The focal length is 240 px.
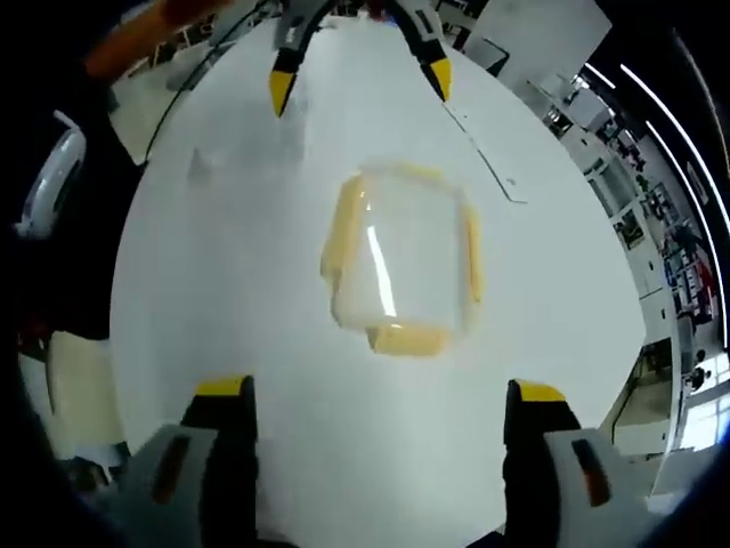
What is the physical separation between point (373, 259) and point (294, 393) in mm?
141

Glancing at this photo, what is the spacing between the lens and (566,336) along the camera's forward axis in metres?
0.264

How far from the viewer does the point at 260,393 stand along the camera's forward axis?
16.2 cm

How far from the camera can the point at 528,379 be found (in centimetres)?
22.4

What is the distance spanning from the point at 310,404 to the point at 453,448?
0.140m

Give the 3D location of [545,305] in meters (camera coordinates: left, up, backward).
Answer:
(-0.231, -0.038, -0.271)

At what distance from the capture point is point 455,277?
0.247 m

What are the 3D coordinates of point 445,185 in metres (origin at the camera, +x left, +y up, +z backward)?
(-0.091, 0.124, -0.298)

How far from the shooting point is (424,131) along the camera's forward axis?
34.3 cm

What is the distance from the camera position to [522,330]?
0.246m

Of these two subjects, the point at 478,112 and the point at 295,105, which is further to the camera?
the point at 478,112

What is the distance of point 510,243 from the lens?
0.291 meters

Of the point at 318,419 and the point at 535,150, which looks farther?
the point at 535,150

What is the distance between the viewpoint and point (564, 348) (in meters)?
0.255

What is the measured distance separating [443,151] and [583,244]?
14.18 inches

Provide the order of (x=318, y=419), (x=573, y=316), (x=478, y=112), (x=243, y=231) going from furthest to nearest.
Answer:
(x=478, y=112) > (x=573, y=316) > (x=243, y=231) > (x=318, y=419)

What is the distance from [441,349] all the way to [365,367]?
74mm
